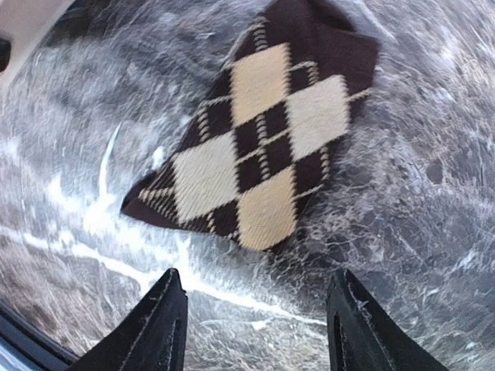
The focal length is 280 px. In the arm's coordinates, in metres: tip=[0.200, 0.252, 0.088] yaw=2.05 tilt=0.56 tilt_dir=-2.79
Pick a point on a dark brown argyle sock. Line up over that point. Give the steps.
Dark brown argyle sock: at (241, 177)
Spot straight below the gripper: (248, 224)
Gap right in the image: about -0.004 m
Gap up in the image: about 0.025 m
Image right, in the arm's axes = (cos(yaw), sin(yaw)) = (cos(2.05), sin(2.05)) = (-0.461, 0.887)
Image up, in the arm's axes = (-sin(yaw), cos(yaw)) = (-0.887, -0.461)
Move = gap right * image right + gap up * image up = -0.004 * (-0.461, 0.887) + 0.025 * (-0.887, -0.461) = (-0.020, -0.015) m
New position = tip + move = (0.200, 0.252) + (-0.020, -0.015) = (0.180, 0.237) m
Length of the move = sqrt((-0.020)^2 + (-0.015)^2) = 0.025 m
Lined up before the move (within 0.02 m)? 0.025 >= 0.02, so no
